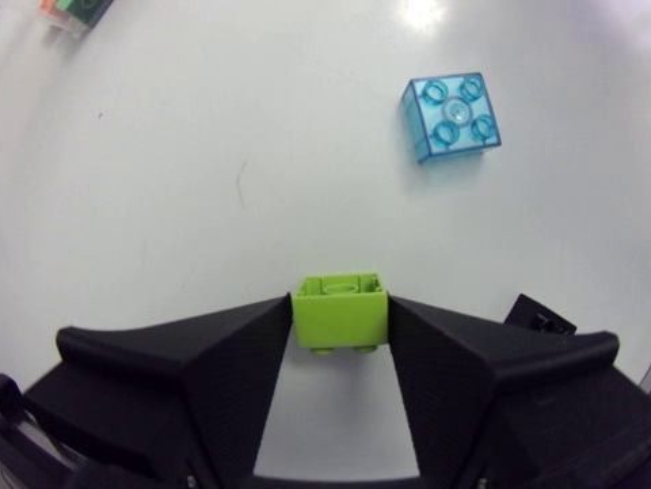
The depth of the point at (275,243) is 13.1 centimeters.
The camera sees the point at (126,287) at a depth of 14.1 centimeters.
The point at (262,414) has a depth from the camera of 7.7 centimeters.
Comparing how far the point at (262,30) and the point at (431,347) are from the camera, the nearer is the point at (431,347).
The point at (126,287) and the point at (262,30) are 14.9 centimeters apart.
